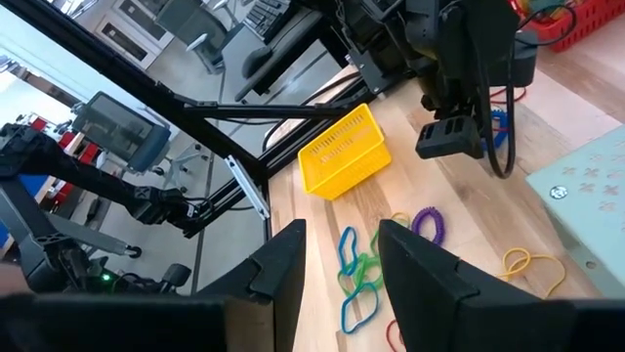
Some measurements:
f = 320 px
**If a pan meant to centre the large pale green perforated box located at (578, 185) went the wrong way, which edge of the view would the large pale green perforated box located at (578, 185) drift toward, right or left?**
Right

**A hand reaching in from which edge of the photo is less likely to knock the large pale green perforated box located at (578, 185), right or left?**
Left

